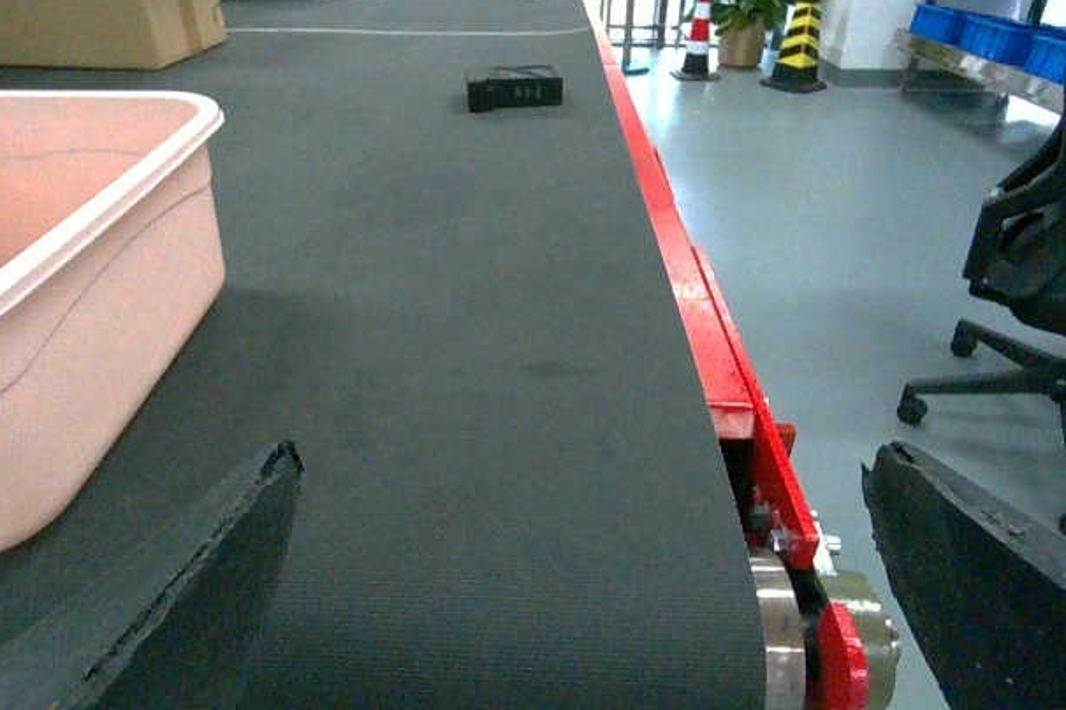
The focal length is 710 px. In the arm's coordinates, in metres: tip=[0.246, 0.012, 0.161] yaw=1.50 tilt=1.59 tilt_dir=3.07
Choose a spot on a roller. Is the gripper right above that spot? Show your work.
Roller: pixel (781, 626)
Where the gripper would land: below the picture
Error right in the picture ≈ 0.119 m
Error up in the picture ≈ 0.143 m
Picture right, in the arm's axes = (cos(yaw), sin(yaw)) = (cos(1.50), sin(1.50)) = (0.071, 0.997)
Picture up, in the arm's axes = (-sin(yaw), cos(yaw)) = (-0.997, 0.071)
Move = error right × picture right + error up × picture up = 0.119 × (0.071, 0.997) + 0.143 × (-0.997, 0.071) = (-0.134, 0.129) m
New position = tip + move = (0.246, 0.012) + (-0.134, 0.129) = (0.112, 0.141) m
Distance to move = √((-0.134)² + 0.129²) = 0.186 m
Lined up (within 0.02 m)? 0.186 ≥ 0.02, so no
